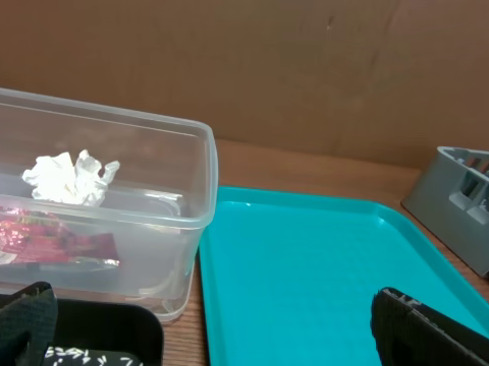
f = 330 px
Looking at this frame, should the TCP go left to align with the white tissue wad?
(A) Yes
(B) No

(A) Yes

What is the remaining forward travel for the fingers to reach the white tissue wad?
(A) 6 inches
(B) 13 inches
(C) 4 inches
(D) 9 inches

(D) 9 inches

